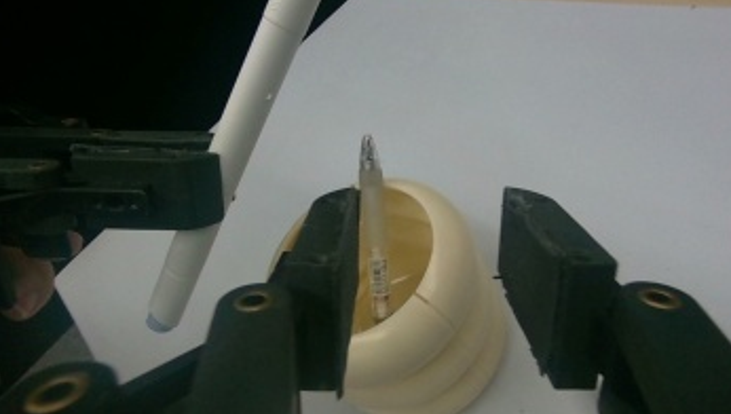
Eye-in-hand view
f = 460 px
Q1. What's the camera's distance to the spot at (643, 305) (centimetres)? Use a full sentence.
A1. From the viewpoint of this photo, the spot at (643, 305) is 6.6 centimetres away.

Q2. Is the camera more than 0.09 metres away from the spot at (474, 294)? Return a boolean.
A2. True

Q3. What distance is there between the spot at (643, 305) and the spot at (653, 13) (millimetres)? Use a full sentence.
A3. The 3D distance between the spot at (643, 305) and the spot at (653, 13) comes to 379 millimetres.

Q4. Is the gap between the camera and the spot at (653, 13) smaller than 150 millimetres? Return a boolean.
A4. False

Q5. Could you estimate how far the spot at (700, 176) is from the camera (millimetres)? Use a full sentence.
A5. The camera sees the spot at (700, 176) at a depth of 256 millimetres.

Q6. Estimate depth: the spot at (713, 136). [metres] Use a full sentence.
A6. Along the camera's viewing axis, the spot at (713, 136) is 0.267 metres out.

